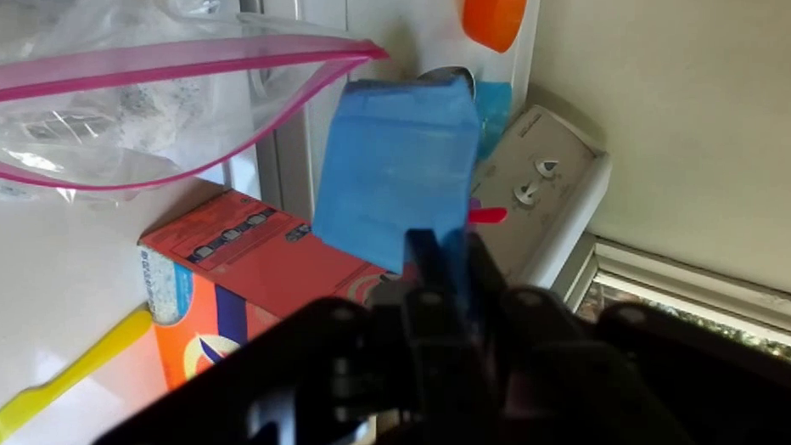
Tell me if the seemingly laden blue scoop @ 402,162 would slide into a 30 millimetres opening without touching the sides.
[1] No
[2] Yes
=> 1
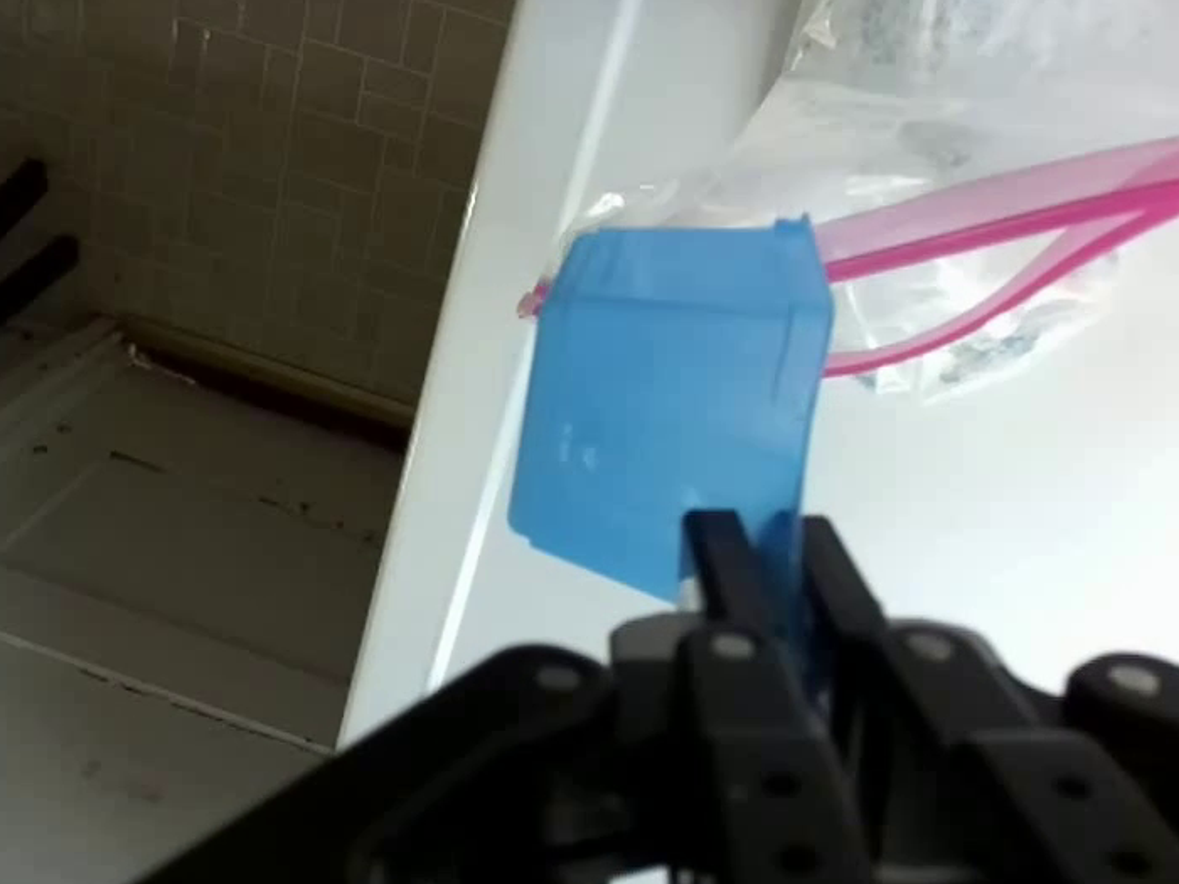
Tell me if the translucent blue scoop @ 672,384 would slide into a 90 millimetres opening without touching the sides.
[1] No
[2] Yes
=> 2
